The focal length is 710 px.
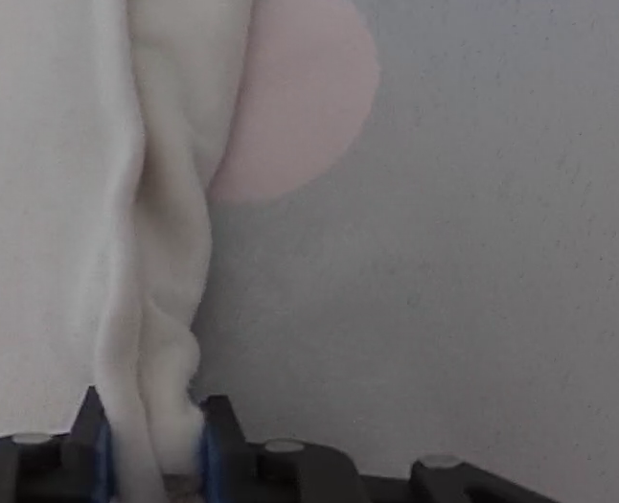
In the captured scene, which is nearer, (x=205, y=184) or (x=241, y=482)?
(x=241, y=482)

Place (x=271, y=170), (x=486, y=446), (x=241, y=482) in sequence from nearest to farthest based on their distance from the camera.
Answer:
(x=241, y=482) < (x=486, y=446) < (x=271, y=170)

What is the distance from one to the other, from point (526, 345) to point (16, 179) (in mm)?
152

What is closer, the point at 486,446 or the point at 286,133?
the point at 486,446

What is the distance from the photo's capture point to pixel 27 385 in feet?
0.626

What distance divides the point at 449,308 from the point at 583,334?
0.119 feet

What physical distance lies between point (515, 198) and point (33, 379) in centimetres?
14.0

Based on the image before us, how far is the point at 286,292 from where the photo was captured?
0.620ft

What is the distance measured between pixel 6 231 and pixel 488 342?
0.460 ft

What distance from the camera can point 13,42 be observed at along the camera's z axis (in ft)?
0.694

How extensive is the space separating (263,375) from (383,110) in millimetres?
77

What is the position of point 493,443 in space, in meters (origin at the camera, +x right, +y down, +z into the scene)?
(0.048, 0.047, 0.174)

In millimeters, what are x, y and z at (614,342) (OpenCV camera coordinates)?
(80, 23, 175)

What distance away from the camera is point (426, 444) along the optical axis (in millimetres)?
177

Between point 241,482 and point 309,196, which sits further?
point 309,196

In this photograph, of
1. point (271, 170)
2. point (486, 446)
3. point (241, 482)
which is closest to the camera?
point (241, 482)

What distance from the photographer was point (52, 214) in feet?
0.651

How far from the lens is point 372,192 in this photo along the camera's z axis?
19.1 centimetres

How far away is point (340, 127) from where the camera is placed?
7.69 inches

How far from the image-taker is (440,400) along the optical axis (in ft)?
0.586

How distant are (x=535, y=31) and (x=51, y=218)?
150mm

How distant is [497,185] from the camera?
0.612 ft

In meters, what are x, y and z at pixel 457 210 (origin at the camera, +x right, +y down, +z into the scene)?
(0.039, -0.011, 0.187)
